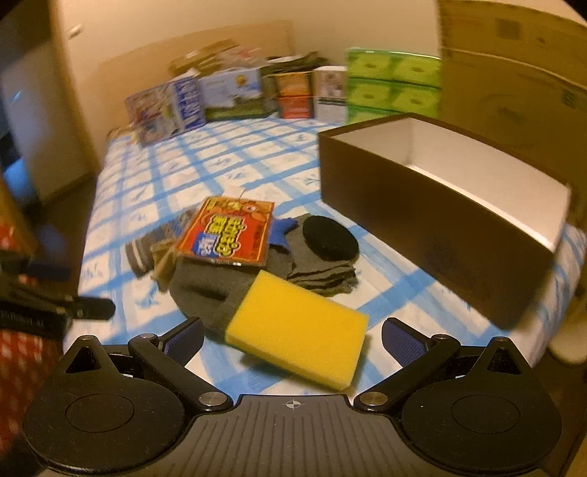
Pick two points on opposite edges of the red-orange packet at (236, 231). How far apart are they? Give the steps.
True span: about 10.6 cm
Edge pixels: (188, 225), (268, 236)
Span in pixels = sqrt((268 - 188)^2 + (236 - 225)^2) = 81 px
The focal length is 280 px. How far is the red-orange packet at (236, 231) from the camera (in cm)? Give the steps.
Depth = focal length * true span / span in pixels = 280 * 10.6 / 81 = 36.6 cm
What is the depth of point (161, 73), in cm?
130.4
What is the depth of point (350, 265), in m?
0.319
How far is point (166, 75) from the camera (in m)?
1.329
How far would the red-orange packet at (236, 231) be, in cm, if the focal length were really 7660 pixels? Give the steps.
Depth = focal length * true span / span in pixels = 7660 * 10.6 / 81 = 1002.4 cm
